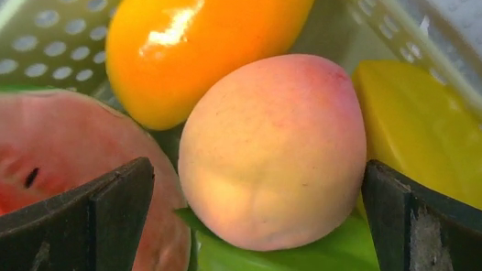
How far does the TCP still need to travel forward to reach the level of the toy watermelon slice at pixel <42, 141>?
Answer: 0.2 inches
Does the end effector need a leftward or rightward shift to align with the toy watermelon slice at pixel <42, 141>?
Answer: left
